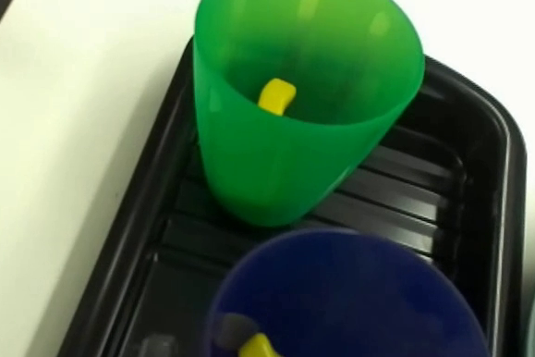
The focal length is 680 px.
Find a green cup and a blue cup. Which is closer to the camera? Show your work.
Green cup: at (260, 169), depth ≈ 23.3 cm
Blue cup: at (389, 337), depth ≈ 21.1 cm
Depths: 21.1 < 23.3
Closer: blue cup
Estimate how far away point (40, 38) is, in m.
0.310
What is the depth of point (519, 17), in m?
0.372
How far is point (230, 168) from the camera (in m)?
0.242
